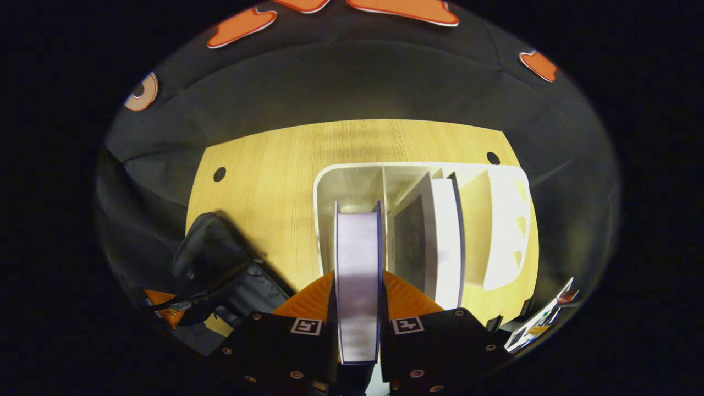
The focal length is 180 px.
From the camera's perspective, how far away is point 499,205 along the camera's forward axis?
0.689ft

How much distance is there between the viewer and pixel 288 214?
1.289 ft

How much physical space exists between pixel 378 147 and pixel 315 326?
437 mm

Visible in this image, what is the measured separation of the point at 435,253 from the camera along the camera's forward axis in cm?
14.8

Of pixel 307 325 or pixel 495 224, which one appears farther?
pixel 495 224

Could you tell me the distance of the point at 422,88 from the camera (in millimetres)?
276

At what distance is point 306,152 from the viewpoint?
439 mm

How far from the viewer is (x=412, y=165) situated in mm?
209

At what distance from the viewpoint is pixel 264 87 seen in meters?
0.252

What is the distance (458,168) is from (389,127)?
0.946 ft

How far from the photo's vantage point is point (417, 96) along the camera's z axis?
309mm

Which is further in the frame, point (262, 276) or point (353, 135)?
point (353, 135)

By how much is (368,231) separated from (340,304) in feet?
0.230

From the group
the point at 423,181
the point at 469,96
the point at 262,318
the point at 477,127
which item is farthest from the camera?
the point at 477,127

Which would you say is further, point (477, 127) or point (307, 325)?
point (477, 127)

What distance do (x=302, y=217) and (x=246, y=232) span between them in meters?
0.163

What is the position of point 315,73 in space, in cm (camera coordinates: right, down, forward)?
(-7.0, -27.6, 24.1)

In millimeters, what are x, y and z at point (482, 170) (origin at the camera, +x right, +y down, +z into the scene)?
(205, -57, 221)

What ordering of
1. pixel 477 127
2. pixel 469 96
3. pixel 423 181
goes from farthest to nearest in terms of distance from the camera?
1. pixel 477 127
2. pixel 469 96
3. pixel 423 181

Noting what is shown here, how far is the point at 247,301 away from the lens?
0.970 feet

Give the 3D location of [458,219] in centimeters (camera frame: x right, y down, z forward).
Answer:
(10.5, 1.9, 15.2)

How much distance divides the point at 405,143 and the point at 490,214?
11.92 inches

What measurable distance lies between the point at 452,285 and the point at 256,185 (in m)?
0.484
